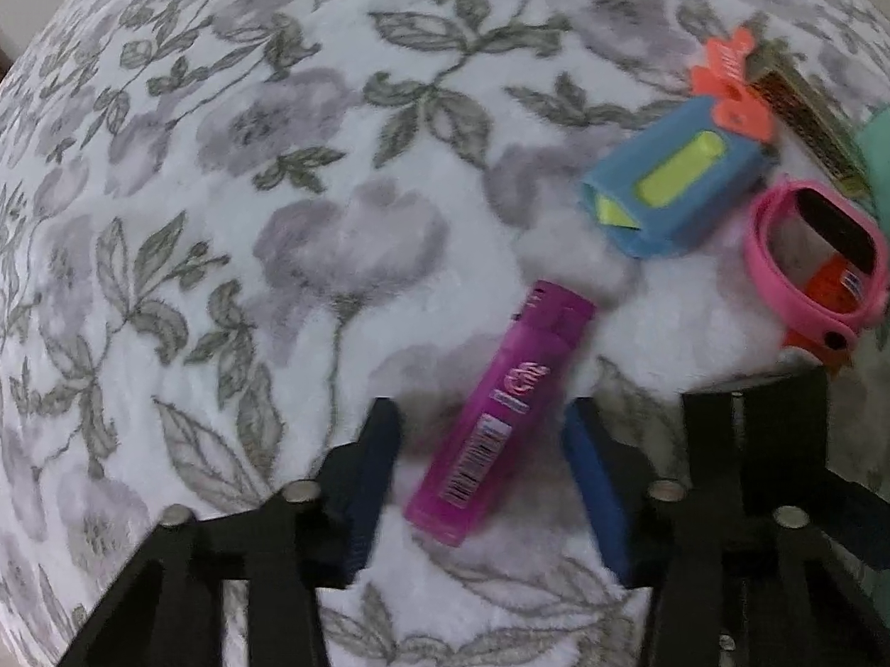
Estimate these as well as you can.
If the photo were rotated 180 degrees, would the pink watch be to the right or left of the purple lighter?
left
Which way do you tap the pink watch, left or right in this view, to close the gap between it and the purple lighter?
left
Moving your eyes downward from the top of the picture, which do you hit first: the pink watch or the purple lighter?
the pink watch
